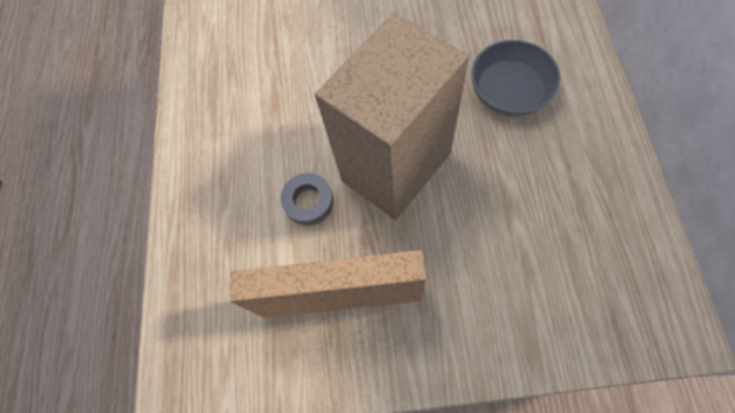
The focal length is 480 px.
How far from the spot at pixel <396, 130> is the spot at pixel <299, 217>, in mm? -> 204
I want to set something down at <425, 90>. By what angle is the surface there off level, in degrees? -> 0
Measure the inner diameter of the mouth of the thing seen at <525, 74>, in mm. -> 102
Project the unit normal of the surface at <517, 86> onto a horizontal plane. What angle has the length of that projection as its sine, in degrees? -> 0
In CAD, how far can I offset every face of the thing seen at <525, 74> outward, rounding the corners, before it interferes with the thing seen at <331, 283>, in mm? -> 220
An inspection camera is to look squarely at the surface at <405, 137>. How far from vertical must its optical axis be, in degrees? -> 89
